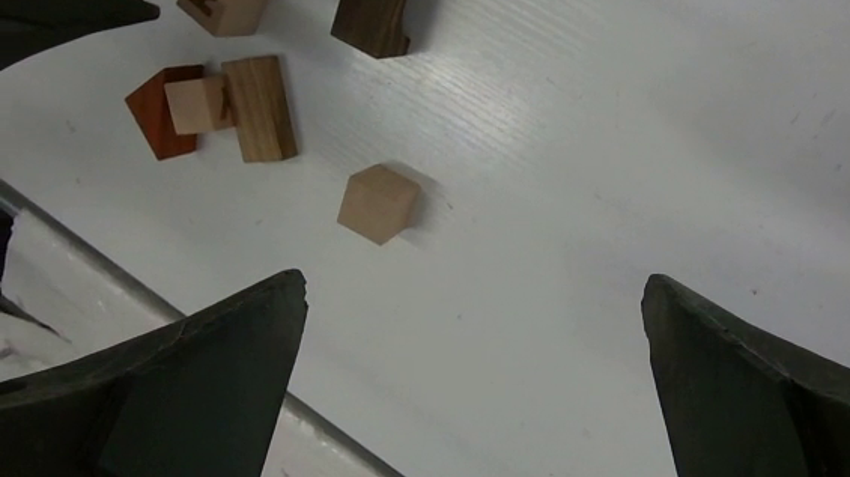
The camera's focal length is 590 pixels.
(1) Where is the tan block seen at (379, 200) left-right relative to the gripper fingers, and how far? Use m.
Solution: left 0.056
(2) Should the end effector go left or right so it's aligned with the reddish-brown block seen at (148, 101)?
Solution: left
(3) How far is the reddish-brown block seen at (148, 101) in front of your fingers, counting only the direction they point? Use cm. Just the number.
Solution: 18.8
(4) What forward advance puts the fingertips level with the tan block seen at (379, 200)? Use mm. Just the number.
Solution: 122
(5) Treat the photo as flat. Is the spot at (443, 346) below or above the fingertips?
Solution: below
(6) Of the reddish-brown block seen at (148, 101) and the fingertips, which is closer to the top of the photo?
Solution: the reddish-brown block seen at (148, 101)
